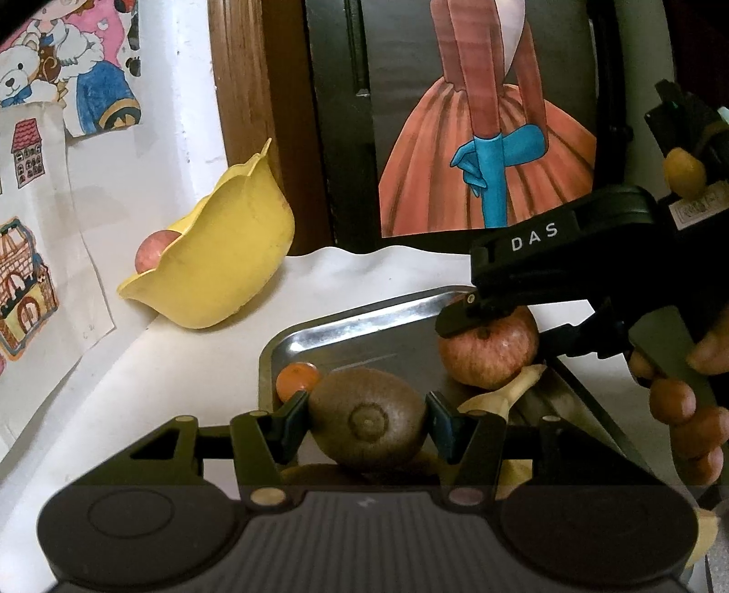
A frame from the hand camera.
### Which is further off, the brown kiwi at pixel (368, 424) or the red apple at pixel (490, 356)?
the red apple

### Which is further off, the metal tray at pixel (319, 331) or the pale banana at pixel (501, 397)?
the metal tray

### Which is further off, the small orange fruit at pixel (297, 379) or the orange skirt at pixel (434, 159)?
the orange skirt

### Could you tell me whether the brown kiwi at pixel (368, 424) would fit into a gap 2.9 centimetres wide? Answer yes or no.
no

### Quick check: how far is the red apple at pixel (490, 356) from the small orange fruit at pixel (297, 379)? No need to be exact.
5 inches

